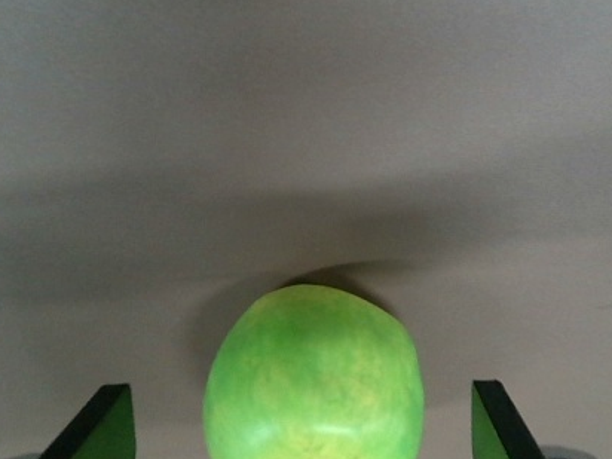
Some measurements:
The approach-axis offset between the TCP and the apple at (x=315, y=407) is 1.0 centimeters.
